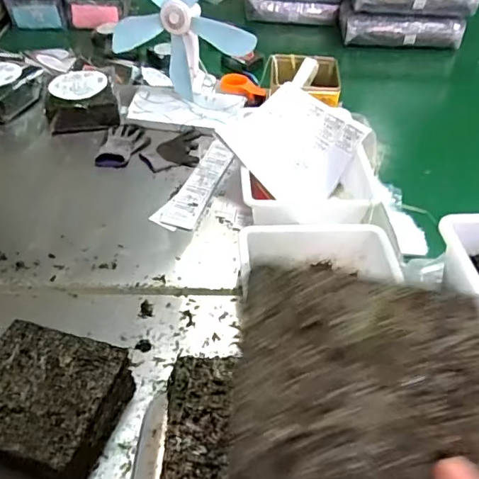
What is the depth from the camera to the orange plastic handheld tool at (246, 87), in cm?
146.0
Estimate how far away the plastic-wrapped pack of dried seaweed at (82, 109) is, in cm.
136.2
